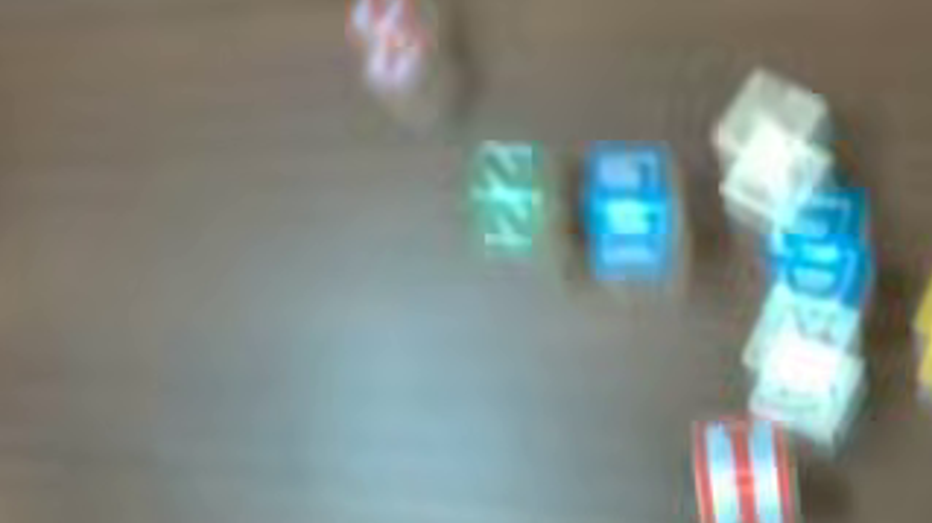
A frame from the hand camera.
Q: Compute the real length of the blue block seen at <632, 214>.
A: 52mm
